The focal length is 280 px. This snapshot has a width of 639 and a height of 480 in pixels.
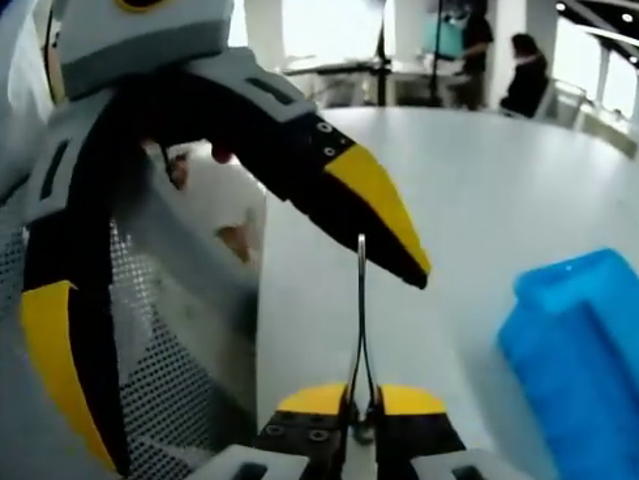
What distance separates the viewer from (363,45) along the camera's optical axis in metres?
3.056

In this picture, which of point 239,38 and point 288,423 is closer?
point 288,423

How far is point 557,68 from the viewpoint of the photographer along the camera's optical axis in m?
2.257

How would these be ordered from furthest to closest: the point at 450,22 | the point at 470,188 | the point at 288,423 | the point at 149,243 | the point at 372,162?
the point at 450,22
the point at 470,188
the point at 149,243
the point at 372,162
the point at 288,423

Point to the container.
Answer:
(605, 385)

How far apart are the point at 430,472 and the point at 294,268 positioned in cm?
18.4

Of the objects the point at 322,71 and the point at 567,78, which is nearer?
the point at 322,71

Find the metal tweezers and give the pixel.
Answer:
(360, 307)

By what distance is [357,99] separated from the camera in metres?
1.994

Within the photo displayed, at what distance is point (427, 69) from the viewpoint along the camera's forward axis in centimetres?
177.3

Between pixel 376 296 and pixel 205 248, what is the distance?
0.124 meters

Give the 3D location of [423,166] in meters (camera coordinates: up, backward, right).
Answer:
(0.101, -0.344, 0.137)

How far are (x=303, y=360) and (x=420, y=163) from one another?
302mm

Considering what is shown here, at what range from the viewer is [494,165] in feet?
1.140

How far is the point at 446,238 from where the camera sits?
22.9cm

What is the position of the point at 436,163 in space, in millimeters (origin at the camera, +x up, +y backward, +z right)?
(108, -349, 159)

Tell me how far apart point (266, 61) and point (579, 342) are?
4.238 meters

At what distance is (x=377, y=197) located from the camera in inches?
3.67

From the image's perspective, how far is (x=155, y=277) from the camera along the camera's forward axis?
147 mm
